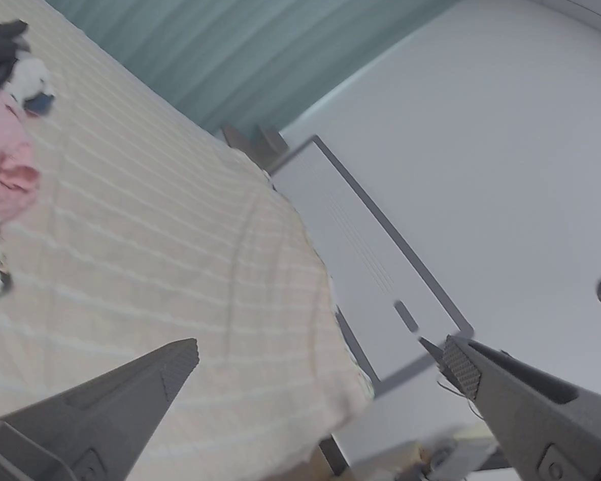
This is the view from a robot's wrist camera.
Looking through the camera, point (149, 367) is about 7.1 cm away.
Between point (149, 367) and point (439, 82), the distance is 184.6 cm.
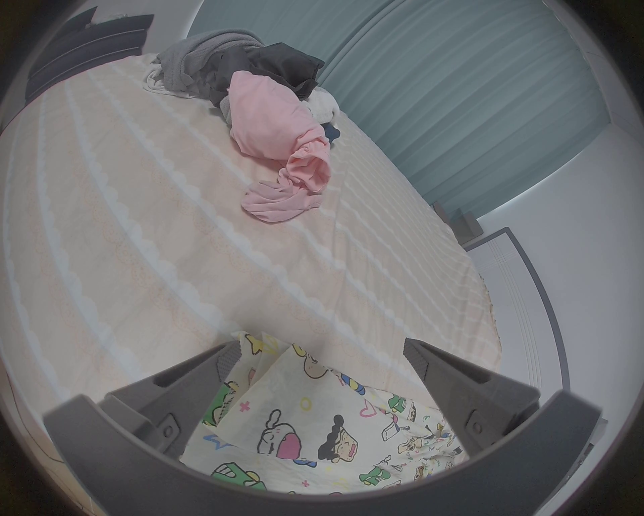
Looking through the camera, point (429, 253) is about 59.0 cm away.
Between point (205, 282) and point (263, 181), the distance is 13.2 cm.
